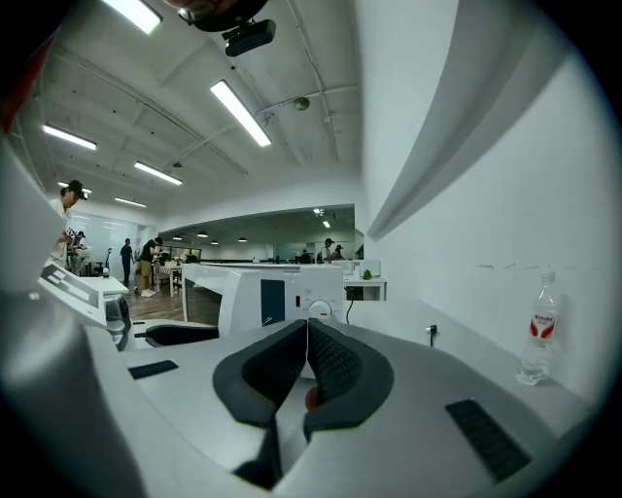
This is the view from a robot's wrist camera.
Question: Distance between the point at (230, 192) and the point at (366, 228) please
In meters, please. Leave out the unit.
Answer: 3.527

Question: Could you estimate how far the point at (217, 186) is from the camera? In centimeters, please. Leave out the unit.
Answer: 375.9

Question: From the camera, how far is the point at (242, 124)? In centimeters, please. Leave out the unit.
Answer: 151.6

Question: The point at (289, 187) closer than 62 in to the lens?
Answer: no

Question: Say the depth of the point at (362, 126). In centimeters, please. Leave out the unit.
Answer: 161.9

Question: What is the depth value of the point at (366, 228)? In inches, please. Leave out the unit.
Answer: 92.3

